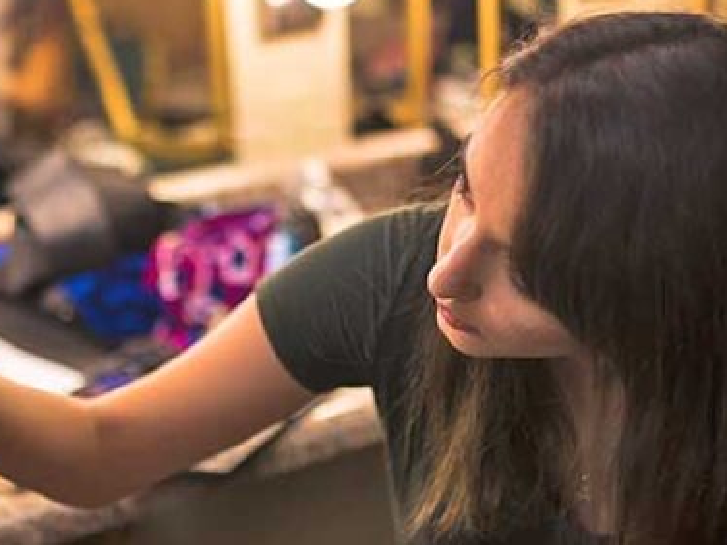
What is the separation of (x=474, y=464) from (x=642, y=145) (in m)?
0.30

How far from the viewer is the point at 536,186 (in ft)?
2.92

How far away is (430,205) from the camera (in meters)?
1.15

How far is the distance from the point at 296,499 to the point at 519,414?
0.71 meters

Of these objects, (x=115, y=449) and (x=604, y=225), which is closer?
(x=604, y=225)

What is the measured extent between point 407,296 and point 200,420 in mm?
187

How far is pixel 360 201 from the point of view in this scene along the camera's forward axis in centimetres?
211

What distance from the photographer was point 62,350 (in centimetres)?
157

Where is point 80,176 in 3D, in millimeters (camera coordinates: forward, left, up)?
(1732, 304, 103)

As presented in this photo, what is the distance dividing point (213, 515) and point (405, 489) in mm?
512

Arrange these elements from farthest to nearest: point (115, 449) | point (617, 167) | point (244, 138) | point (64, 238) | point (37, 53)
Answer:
point (37, 53) > point (244, 138) > point (64, 238) > point (115, 449) > point (617, 167)

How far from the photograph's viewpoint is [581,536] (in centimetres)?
110

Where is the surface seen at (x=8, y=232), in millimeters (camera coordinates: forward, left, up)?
(1778, 393, 44)

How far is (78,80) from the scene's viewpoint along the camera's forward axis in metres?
2.79

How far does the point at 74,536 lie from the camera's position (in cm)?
131

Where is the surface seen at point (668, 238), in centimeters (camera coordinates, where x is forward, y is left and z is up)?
(89, -16, 2)

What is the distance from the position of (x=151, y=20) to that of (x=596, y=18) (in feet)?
6.90

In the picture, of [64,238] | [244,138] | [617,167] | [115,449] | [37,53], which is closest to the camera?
[617,167]

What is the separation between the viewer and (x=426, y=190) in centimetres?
118

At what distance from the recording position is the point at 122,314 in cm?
166

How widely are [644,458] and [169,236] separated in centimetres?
90

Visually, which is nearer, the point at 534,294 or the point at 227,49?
the point at 534,294
